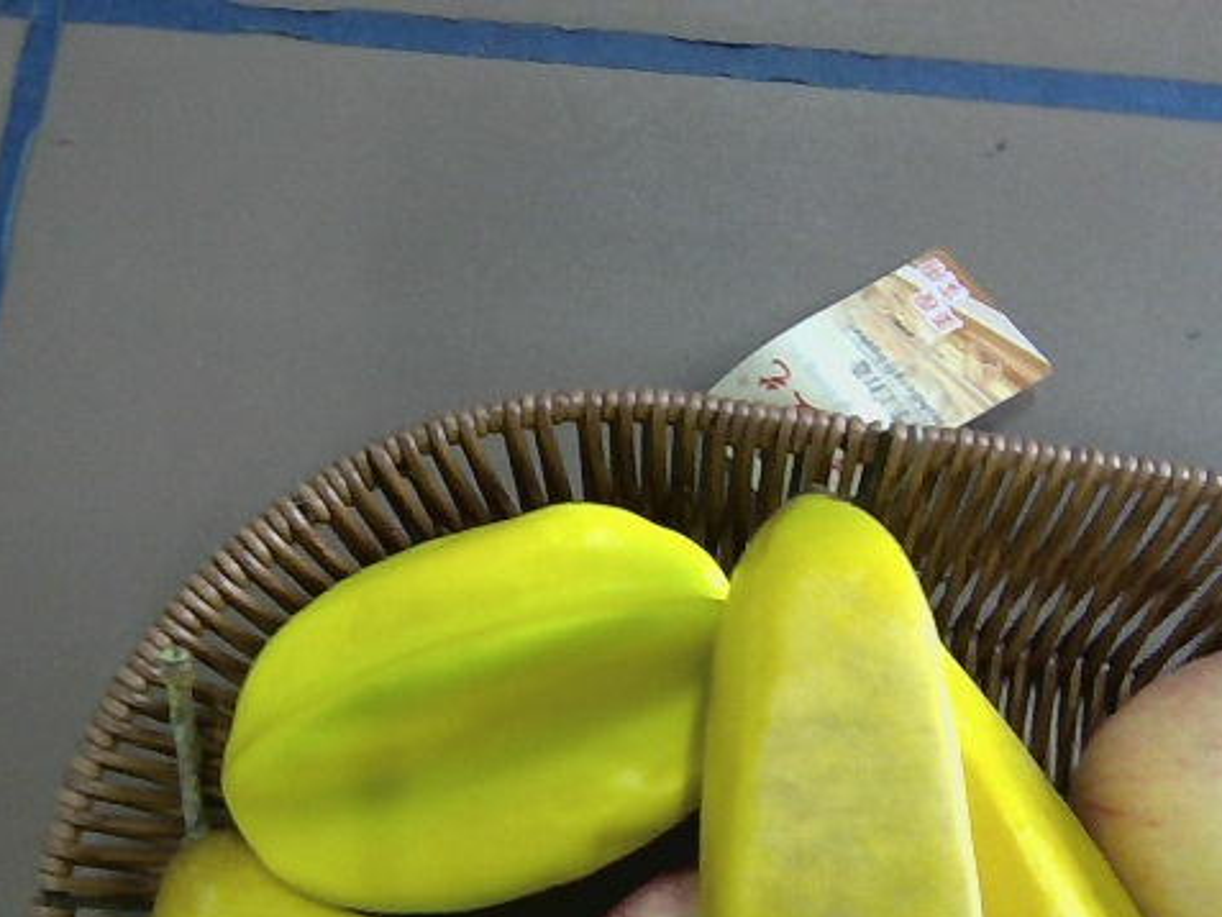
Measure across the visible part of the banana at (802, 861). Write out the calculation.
Physical size ≈ 3.8 cm
Opposite edges: (700, 861), (972, 861)
Apparent size = 972 − 700 = 272 px
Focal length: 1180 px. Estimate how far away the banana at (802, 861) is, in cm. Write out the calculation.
Depth = focal length × physical size / apparent size = 1180 × 3.8 / 272 = 16.5 cm
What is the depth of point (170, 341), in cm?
29.3
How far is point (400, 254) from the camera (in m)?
0.294
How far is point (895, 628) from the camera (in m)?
0.177
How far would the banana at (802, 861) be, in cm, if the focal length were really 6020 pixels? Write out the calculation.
Depth = focal length × physical size / apparent size = 6020 × 3.8 / 272 = 84.1 cm
